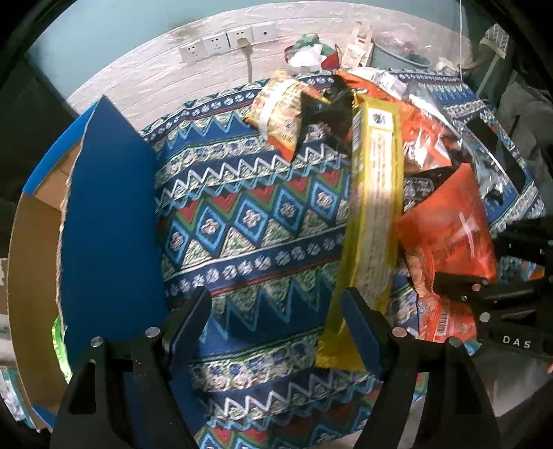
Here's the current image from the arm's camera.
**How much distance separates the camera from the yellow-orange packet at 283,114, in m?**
The yellow-orange packet at 283,114 sits about 0.17 meters away.

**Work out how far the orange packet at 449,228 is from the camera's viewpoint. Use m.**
That's 0.10 meters.

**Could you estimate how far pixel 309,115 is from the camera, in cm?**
18 centimeters or so.

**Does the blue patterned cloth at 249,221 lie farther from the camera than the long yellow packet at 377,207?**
Yep

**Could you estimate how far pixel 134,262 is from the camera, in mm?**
Its depth is about 136 millimeters.

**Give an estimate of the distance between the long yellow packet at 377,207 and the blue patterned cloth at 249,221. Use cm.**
Around 11 centimeters.

